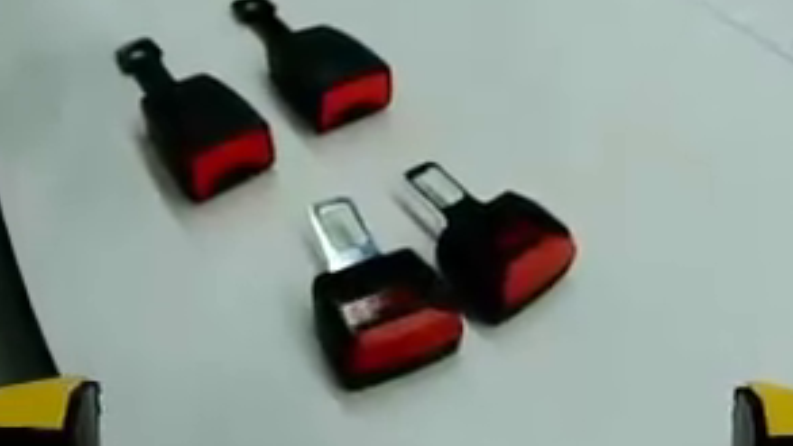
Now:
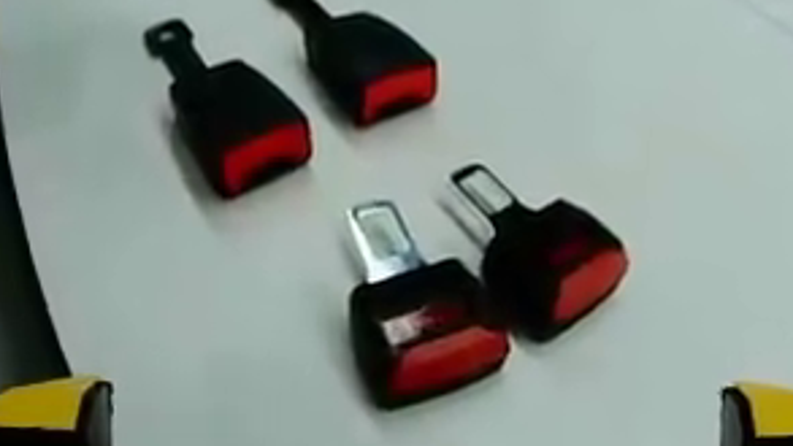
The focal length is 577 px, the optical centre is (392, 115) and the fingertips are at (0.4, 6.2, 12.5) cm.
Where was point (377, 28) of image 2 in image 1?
[335, 39]
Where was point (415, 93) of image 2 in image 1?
[371, 99]
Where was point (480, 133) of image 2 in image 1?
[434, 134]
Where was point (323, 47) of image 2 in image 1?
[284, 59]
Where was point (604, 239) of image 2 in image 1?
[551, 226]
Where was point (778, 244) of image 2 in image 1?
[732, 232]
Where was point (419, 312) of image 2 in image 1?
[375, 296]
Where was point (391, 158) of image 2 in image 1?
[349, 160]
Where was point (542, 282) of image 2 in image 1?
[492, 267]
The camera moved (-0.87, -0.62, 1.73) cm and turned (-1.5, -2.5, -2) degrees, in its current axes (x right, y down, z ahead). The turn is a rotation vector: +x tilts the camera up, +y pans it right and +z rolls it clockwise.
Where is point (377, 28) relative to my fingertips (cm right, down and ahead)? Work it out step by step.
In image 1: (335, 39)
Lens distortion: small
With the camera's turn undone = (335, 39) rotated by (1.5, 2.5, 2) degrees = (363, 22)
Disparity in x = 363 - 377 = -14 px
Pixels from centre = 363 - 392 = -29 px
Depth = (focal length * move right - pixels from centre * move ahead) / disparity = (577 * (-0.87) - (-29) * 1.73) / (-14) = (-501.99 - (-50.17)) / (-14) = -451.82 / (-14) = 32.3 cm
Right of the camera = (x - centre x) * depth / focal length = (377 - 392) * 32.3 / 577 = -0.8 cm
Down from the camera = (y - centre y) * depth / focal length = (28 - 115) * 32.3 / 577 = -4.9 cm
From the fingertips = (right, down, depth) - fingertips = (-0.8, -4.9, 32.3) - (0.4, 6.2, 12.5) = (-1.2, -11.1, 19.8) cm
Would the fingertips close on that exact spot? no
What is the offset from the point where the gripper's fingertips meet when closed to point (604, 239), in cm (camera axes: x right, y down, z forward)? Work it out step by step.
In image 1: (551, 226)
Lens distortion: too large to triangulate
Estimated depth: about 23.1 cm
Right of the camera: about 9.1 cm
Down from the camera: about 5.3 cm
From the fingertips = (right, down, depth) - fingertips = (9.1, 5.3, 23.1) - (0.4, 6.2, 12.5) = (8.7, -0.9, 10.6) cm
Would the fingertips close on that exact spot? no
